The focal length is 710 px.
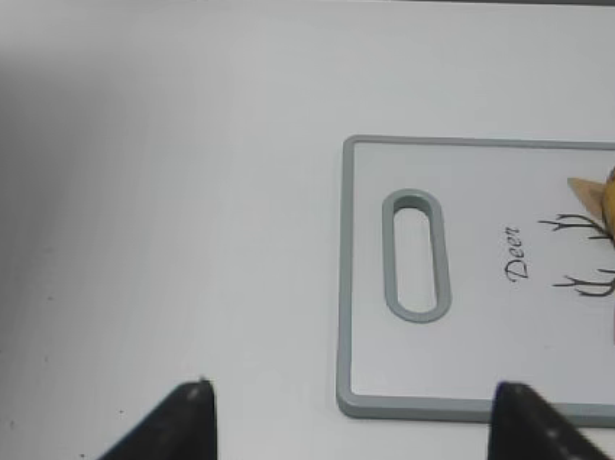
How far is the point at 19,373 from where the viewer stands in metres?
0.41

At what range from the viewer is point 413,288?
1.433 feet

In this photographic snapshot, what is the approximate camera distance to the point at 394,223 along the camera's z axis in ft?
1.55

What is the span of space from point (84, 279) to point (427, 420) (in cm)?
22.7

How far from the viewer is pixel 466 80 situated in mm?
586

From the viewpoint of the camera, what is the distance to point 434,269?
445 millimetres

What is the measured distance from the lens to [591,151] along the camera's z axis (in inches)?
20.40

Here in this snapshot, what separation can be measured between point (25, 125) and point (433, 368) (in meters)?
0.36

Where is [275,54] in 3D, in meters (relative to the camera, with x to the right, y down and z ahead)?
(-0.027, -0.151, 0.617)

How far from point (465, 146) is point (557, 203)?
0.08 meters

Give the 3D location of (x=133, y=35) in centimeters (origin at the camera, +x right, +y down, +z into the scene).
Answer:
(-15.2, -17.1, 64.0)

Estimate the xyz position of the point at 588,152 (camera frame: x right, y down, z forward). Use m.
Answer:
(0.207, -0.057, 0.517)

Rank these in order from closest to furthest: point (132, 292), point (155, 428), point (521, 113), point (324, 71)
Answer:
point (155, 428)
point (132, 292)
point (521, 113)
point (324, 71)

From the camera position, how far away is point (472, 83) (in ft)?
1.91

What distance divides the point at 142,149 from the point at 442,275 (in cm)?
24.3

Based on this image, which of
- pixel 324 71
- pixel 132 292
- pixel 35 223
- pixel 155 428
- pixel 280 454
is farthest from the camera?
pixel 324 71

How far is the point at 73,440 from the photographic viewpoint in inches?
14.82

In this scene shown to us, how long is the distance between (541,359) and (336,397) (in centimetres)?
11.9

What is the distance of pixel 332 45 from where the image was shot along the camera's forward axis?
625mm

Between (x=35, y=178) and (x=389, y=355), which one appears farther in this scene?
(x=35, y=178)

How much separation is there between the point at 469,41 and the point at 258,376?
1.236ft

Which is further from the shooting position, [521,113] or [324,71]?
[324,71]
